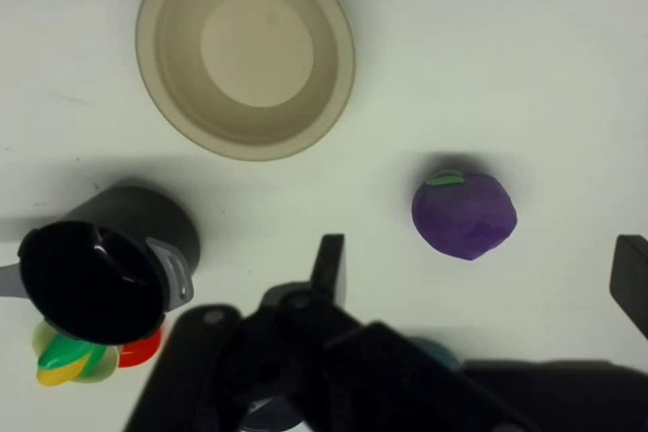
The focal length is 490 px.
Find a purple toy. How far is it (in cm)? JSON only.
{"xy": [464, 216], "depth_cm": 37.7}
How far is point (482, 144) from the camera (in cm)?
41.9
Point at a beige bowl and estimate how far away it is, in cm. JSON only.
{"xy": [255, 50], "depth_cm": 38.7}
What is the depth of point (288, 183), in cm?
43.4
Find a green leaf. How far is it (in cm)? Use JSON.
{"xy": [444, 178], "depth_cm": 39.8}
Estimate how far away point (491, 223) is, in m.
0.38
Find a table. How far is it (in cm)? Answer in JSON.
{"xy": [552, 102], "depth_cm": 40.5}
